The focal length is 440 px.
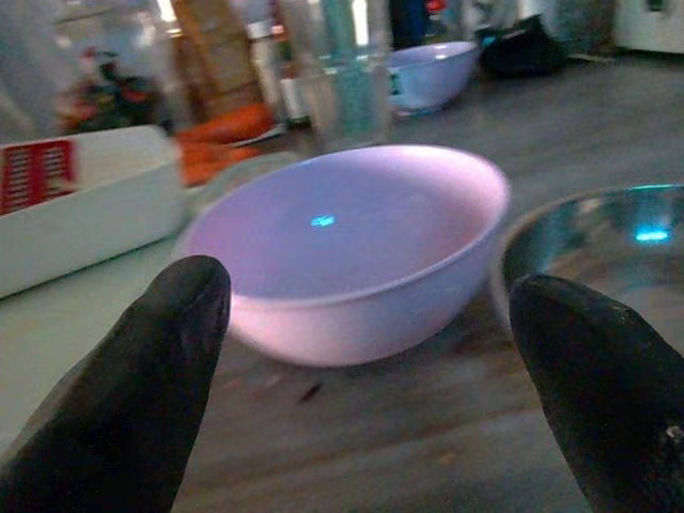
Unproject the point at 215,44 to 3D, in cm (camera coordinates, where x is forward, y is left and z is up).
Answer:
(57.4, 17.3, 28.1)

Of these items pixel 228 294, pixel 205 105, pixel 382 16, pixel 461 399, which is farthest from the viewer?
pixel 205 105

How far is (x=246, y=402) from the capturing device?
19.2 cm

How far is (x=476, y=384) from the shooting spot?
0.171m

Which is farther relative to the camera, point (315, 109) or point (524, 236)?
point (315, 109)

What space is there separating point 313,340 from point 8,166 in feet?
0.960

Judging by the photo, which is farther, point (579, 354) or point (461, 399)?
point (461, 399)

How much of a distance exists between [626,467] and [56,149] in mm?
388

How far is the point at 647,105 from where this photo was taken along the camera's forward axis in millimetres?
391

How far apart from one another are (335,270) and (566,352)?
16.1cm

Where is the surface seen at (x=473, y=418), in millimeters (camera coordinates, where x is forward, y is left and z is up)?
(160, -47, -60)

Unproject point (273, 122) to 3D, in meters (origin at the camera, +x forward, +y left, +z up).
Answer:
(0.584, 0.098, 0.180)

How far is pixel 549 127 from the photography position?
396mm

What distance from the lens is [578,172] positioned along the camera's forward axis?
30.5cm

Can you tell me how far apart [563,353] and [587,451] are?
17 millimetres

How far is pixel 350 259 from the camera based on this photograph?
9.27 inches

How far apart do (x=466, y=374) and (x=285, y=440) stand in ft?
0.252

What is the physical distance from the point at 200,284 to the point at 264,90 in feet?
1.827

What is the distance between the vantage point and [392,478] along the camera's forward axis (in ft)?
0.485

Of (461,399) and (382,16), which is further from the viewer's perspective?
(382,16)

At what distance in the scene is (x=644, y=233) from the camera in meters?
0.196

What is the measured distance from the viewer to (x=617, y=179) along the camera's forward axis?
0.936ft

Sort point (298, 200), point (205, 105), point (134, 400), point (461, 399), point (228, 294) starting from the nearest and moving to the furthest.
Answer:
1. point (134, 400)
2. point (228, 294)
3. point (461, 399)
4. point (298, 200)
5. point (205, 105)
